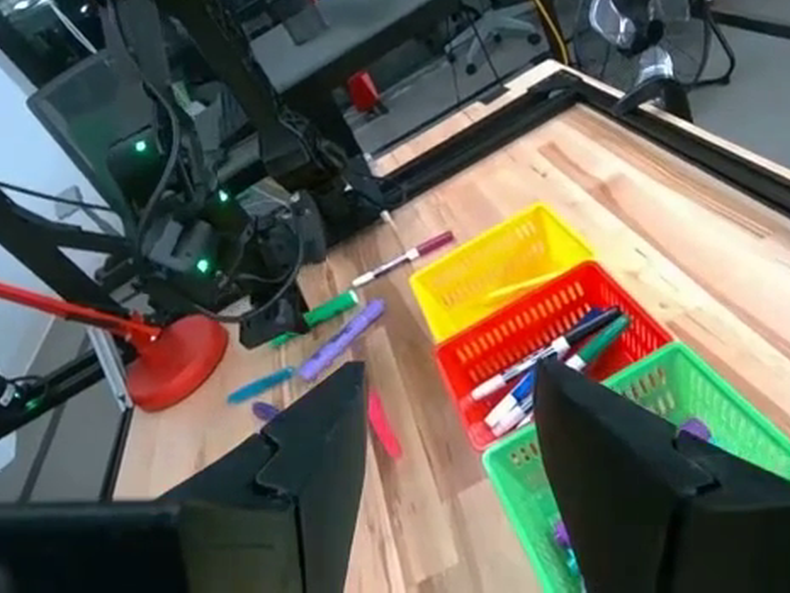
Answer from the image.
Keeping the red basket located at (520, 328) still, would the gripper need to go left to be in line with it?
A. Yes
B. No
B
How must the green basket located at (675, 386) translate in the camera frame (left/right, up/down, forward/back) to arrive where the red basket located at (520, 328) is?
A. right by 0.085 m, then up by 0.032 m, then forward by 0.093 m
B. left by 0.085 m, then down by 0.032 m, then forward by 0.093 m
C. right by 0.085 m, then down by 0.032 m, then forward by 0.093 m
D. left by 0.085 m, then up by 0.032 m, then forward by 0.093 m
D
